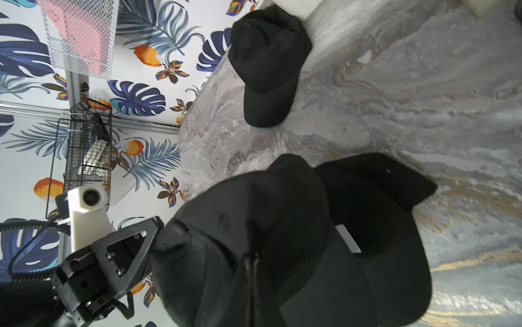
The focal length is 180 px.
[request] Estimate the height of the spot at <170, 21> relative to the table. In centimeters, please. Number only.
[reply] 17.4
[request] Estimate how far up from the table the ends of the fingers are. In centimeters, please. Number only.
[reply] 26.0
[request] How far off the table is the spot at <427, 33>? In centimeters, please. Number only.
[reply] 0.0
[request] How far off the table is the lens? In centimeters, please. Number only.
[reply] 32.6
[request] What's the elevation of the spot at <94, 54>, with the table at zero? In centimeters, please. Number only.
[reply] 33.1
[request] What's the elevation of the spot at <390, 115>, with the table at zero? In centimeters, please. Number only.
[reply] 0.0
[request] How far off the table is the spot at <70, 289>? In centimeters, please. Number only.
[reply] 33.5
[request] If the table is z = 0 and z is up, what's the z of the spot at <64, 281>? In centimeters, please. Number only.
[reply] 34.2
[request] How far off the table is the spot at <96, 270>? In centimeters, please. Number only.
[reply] 31.3
